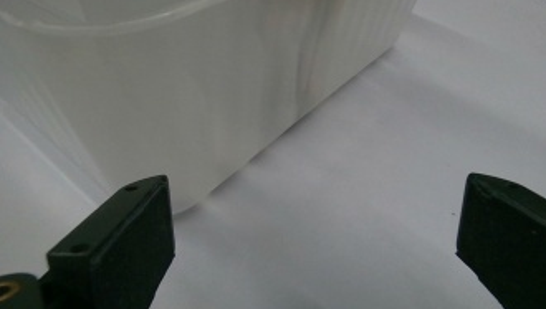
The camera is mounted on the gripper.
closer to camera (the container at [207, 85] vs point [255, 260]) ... container at [207, 85]
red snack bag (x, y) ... not visible
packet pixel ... packet not found
